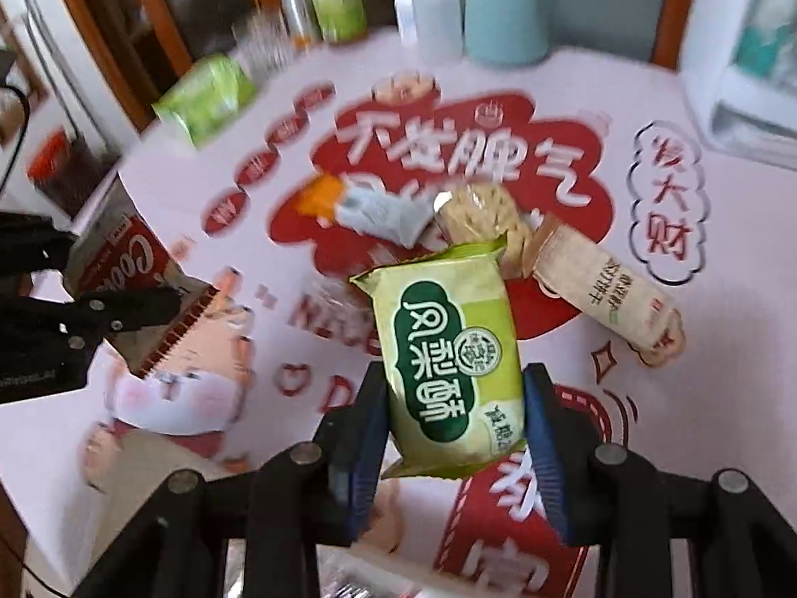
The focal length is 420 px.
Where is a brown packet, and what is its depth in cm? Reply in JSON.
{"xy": [567, 263], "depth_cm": 30.2}
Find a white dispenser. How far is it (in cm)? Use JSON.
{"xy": [793, 99], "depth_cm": 29.4}
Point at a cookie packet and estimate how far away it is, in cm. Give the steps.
Location: (445, 325)
Edge pixels: (386, 373), (517, 352)
Apparent size = √((517 − 386)² + (373 − 352)²) = 133 px
Physical size ≈ 3.5 cm
Depth = focal length × physical size / apparent size = 420 × 3.5 / 133 = 11.1 cm
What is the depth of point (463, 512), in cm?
24.0
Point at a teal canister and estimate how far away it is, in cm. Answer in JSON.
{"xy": [506, 18], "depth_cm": 44.0}
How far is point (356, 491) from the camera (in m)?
0.069
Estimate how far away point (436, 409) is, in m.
0.103
